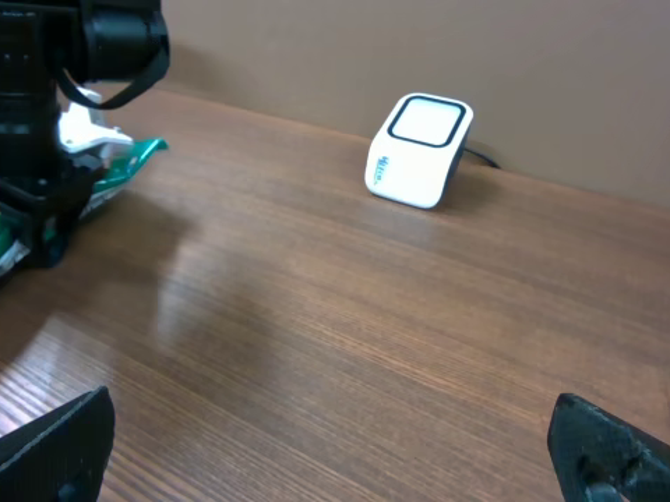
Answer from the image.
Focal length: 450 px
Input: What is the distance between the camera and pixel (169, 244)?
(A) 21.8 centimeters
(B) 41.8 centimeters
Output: (B)
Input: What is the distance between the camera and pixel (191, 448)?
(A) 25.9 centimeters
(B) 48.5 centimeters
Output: (A)
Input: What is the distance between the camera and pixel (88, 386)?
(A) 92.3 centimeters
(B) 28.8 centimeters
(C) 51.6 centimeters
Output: (B)
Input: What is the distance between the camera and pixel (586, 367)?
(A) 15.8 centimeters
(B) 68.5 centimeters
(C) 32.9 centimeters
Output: (C)
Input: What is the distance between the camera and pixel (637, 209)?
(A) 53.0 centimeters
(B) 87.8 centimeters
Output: (A)
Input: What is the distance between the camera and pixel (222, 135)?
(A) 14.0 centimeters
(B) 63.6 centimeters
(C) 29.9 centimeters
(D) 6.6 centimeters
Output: (B)
